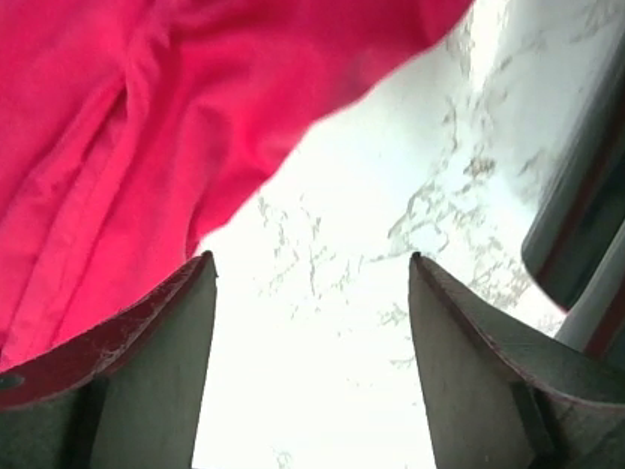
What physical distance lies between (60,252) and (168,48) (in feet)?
0.413

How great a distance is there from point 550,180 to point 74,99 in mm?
205

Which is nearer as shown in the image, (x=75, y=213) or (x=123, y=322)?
(x=123, y=322)

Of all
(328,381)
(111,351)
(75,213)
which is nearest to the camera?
(111,351)

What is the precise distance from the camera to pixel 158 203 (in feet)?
0.861

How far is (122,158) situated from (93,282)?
84mm

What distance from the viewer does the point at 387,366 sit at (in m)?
0.315

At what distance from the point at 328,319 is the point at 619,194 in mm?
158

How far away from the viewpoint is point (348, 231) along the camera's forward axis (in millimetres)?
274

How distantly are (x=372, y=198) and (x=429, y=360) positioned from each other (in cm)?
14.4

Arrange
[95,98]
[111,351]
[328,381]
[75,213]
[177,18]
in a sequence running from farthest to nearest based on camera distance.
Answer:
[328,381]
[75,213]
[95,98]
[177,18]
[111,351]

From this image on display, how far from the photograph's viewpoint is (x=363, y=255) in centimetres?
28.0

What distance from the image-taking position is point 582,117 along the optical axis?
0.750 feet

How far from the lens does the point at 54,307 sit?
0.309 m

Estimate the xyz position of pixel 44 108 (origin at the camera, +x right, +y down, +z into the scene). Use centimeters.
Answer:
(-11.7, -5.5, 25.2)

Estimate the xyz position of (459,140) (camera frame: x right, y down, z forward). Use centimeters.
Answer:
(6.1, -3.9, 24.1)

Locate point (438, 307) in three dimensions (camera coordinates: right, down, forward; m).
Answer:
(0.024, 0.014, 0.115)

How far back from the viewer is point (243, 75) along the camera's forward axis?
21.8 cm

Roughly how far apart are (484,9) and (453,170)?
67 millimetres

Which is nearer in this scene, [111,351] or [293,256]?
[111,351]

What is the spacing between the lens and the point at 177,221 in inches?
10.34

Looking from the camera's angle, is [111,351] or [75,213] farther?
[75,213]

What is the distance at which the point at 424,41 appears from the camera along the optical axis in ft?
0.665
